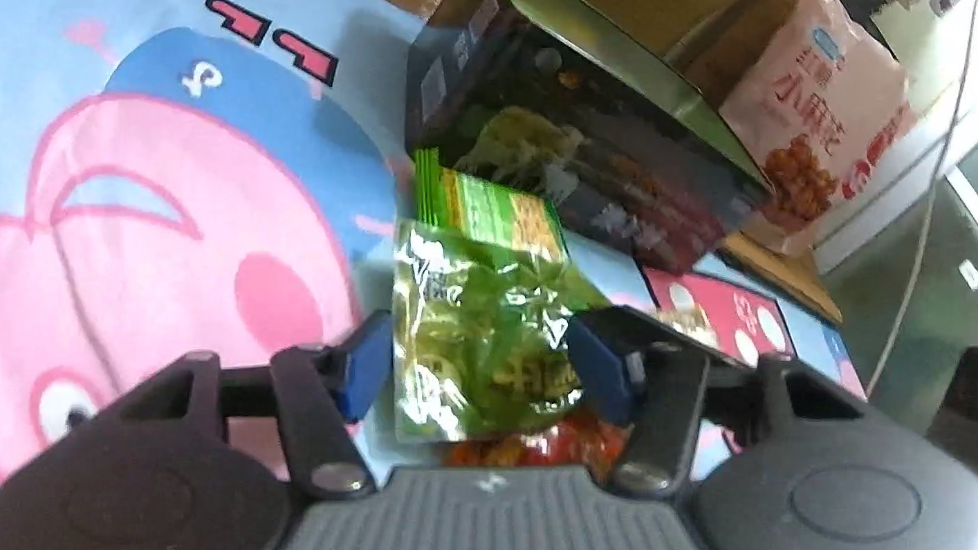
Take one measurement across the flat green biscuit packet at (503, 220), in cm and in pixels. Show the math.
Actual span ≈ 7.0 cm
Endpoints: (415, 179), (565, 249)
Span in the image = √((565 − 415)² + (249 − 179)²) = 166 px
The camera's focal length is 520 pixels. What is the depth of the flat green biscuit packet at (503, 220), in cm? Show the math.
Distance from the camera = focal length × actual span ÷ span in the image = 520 × 7.0 ÷ 166 = 21.9 cm
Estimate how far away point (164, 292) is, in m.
0.12
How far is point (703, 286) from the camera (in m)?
0.33
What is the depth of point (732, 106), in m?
0.42
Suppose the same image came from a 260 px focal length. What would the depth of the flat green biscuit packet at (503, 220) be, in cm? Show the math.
Distance from the camera = focal length × actual span ÷ span in the image = 260 × 7.0 ÷ 166 = 11.0 cm
